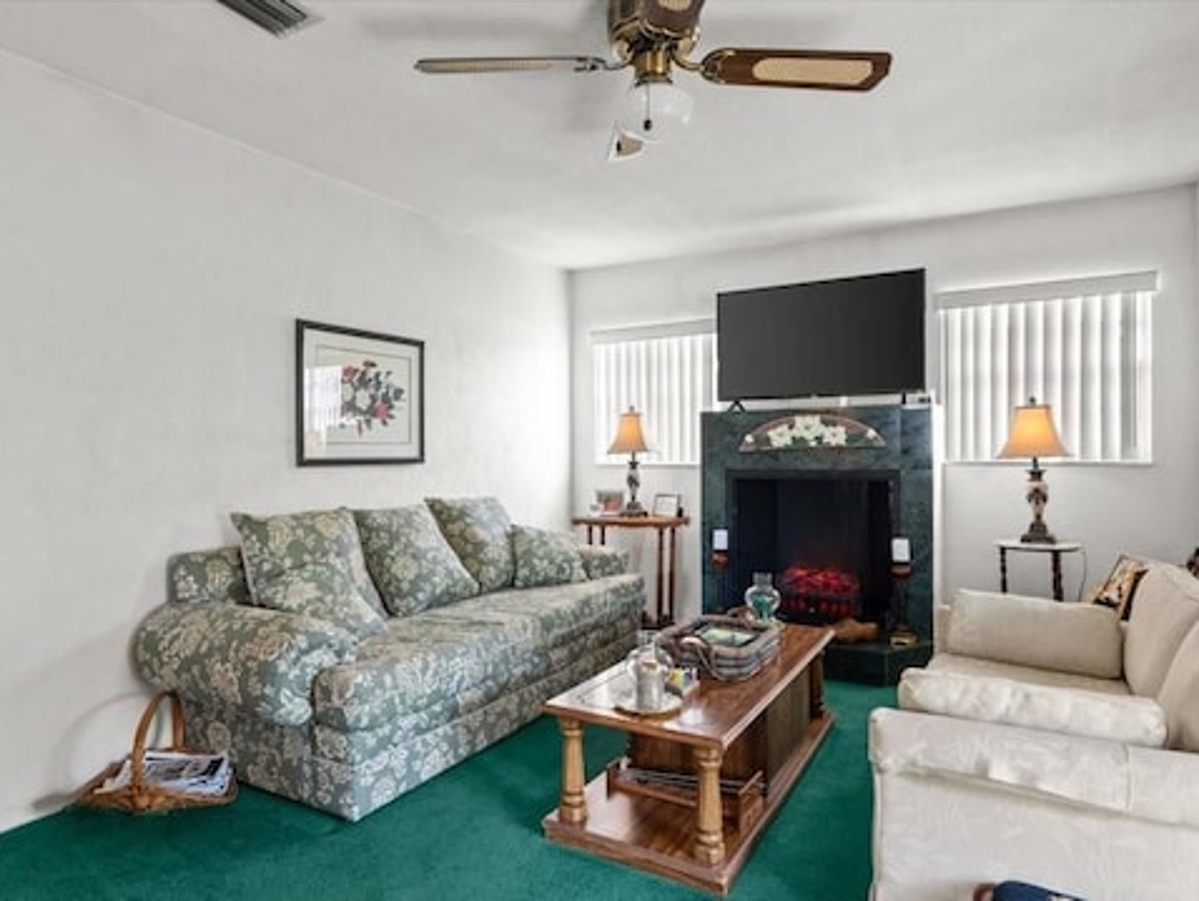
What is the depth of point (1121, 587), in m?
3.16
